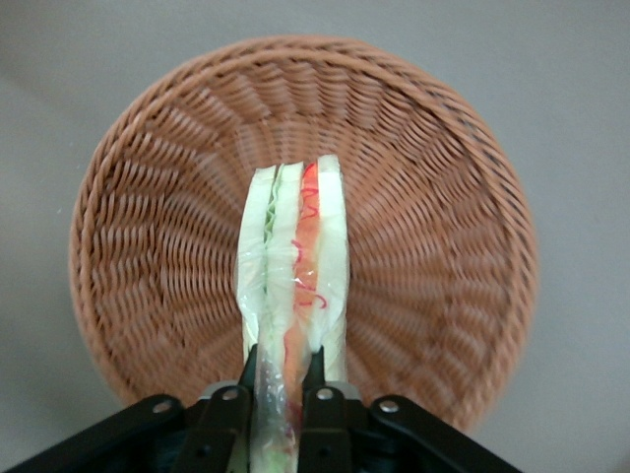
[request] how far is pixel <228, 405> from pixel <234, 20> in real life
(A) 25.8 centimetres
(B) 42.2 centimetres
[reply] (A) 25.8 centimetres
[request] In this photo, does pixel <118, 62> lie less than 10 centimetres from the point the shot was taken from?
(A) No
(B) Yes
[reply] (A) No
[request] In this picture, how far from the camera is pixel <185, 109>?
(A) 23.4 centimetres
(B) 14.3 centimetres
(C) 38.5 centimetres
[reply] (A) 23.4 centimetres
[request] Am I right that pixel <228, 405> is closer to the camera than pixel <13, 195>, or not?
(A) Yes
(B) No
[reply] (A) Yes
[request] Depth reading at pixel <346, 103>?
(A) 24.7 centimetres
(B) 7.8 centimetres
(C) 13.8 centimetres
(D) 43.9 centimetres
[reply] (A) 24.7 centimetres
